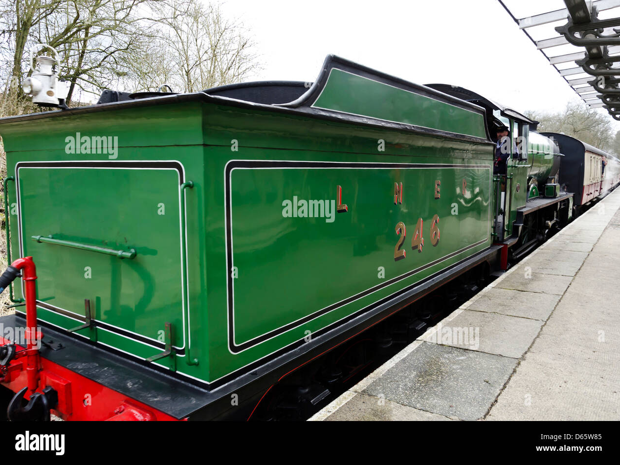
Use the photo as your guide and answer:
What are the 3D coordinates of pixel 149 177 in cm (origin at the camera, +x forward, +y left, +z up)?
(207, 78, 27)

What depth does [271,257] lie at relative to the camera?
7.41 ft

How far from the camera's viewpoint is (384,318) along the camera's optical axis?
3.33m

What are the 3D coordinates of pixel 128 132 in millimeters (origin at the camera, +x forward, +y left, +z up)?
(2101, 890, 489)

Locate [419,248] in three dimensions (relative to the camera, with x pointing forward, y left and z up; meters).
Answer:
(3.93, -1.00, -0.14)

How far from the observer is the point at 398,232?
3.51 metres

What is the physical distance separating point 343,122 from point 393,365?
6.05ft

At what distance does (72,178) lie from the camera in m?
2.48

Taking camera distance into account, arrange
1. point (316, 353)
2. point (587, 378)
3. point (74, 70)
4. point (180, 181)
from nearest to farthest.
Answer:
point (180, 181) < point (316, 353) < point (587, 378) < point (74, 70)

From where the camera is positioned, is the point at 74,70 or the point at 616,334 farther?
the point at 74,70

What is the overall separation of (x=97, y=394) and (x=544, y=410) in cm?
260

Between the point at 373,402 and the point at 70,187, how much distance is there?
2.26m

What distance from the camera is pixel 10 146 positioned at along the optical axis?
2.83 meters

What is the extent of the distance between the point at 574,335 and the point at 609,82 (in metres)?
11.6

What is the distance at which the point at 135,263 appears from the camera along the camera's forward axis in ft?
7.24

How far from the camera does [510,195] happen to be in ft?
21.9

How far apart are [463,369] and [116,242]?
101 inches

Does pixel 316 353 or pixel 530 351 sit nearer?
pixel 316 353

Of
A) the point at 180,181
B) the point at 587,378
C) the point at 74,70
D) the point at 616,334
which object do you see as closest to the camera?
the point at 180,181

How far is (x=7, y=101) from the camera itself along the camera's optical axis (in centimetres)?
800

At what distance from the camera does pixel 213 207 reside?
1892 millimetres

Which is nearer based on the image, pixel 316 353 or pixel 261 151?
pixel 261 151

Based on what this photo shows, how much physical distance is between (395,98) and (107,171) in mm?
2091
